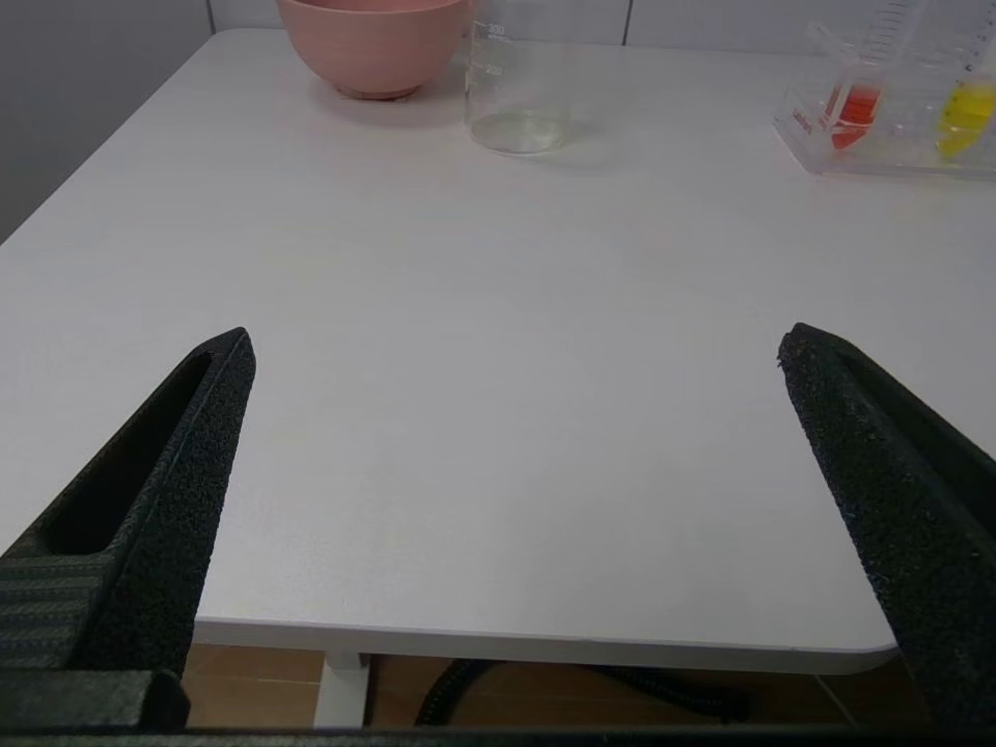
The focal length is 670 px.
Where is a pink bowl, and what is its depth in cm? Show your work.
Location: (378, 45)
Endpoints: (296, 49), (454, 49)
Size in the image = 454 − 296 = 158 px
Real size ≈ 11.8 cm
Distance = focal length × real size ÷ size in the image = 670 × 11.8 ÷ 158 = 50.0 cm
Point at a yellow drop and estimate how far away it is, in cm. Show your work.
Location: (973, 102)
Endpoints: (946, 156), (982, 84)
Size in the image = √((982 − 946)² + (156 − 84)²) = 80 px
Real size ≈ 5.1 cm
Distance = focal length × real size ÷ size in the image = 670 × 5.1 ÷ 80 = 42.7 cm
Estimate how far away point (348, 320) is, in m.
0.330
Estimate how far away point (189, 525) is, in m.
0.090
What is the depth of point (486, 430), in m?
0.280
